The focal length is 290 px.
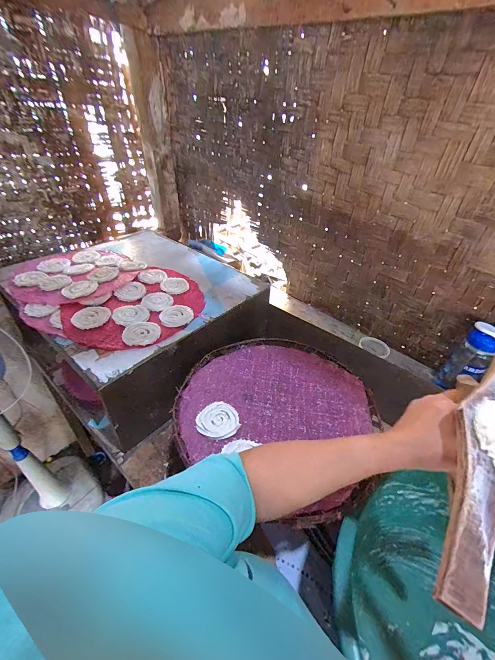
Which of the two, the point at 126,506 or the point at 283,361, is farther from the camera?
the point at 283,361

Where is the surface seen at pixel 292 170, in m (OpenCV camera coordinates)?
(0.131, -0.470, 0.859)

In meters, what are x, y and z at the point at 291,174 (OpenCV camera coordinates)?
(0.129, -0.461, 0.869)

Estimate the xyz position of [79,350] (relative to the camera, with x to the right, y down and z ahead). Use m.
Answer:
(-0.343, 0.042, 0.597)

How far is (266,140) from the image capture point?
869 mm

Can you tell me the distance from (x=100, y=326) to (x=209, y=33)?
0.834 meters

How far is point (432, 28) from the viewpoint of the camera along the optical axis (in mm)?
516

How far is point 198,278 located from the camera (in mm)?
893

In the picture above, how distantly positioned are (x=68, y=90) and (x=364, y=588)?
150.0 centimetres

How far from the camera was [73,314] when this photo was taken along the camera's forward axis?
2.237 feet

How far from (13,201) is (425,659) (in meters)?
1.489

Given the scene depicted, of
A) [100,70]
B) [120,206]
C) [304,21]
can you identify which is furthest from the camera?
[120,206]

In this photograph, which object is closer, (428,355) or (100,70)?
(428,355)

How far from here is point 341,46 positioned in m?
0.626

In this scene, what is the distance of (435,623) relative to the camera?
48.7cm

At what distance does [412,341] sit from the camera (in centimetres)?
83.6

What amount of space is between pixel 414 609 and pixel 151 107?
4.887 feet

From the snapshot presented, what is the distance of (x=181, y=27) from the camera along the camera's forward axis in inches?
33.48

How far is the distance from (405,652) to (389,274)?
74.3cm

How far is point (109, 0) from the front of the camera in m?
0.836

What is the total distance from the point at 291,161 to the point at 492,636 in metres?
1.106

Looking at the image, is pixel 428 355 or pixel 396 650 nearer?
pixel 396 650

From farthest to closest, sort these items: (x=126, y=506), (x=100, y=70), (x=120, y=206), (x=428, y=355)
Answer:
1. (x=120, y=206)
2. (x=100, y=70)
3. (x=428, y=355)
4. (x=126, y=506)
